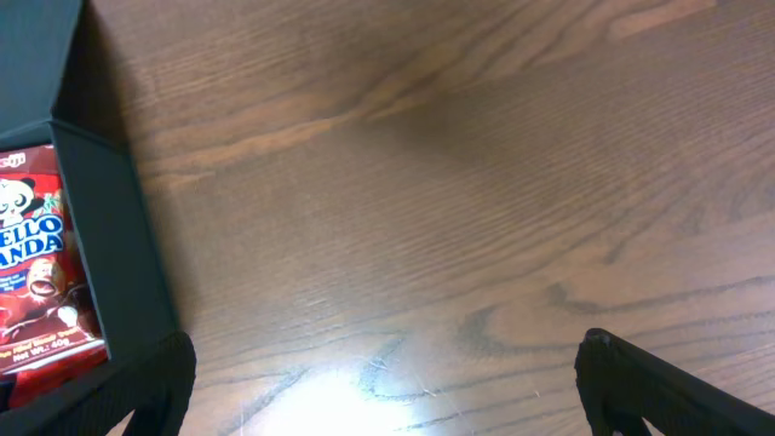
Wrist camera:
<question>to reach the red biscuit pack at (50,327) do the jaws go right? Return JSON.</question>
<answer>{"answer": false}</answer>
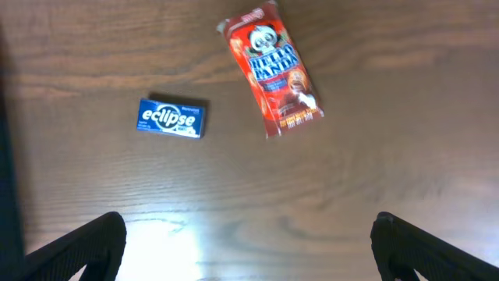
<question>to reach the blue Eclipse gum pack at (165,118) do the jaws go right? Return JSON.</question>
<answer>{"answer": false}</answer>
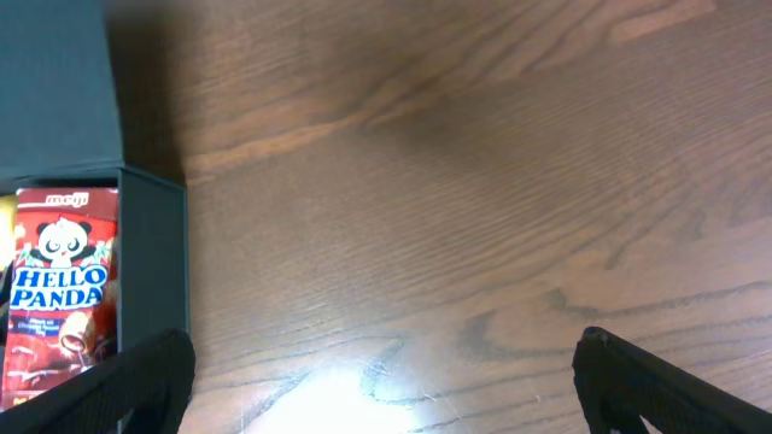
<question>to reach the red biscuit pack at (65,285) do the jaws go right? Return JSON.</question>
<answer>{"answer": false}</answer>
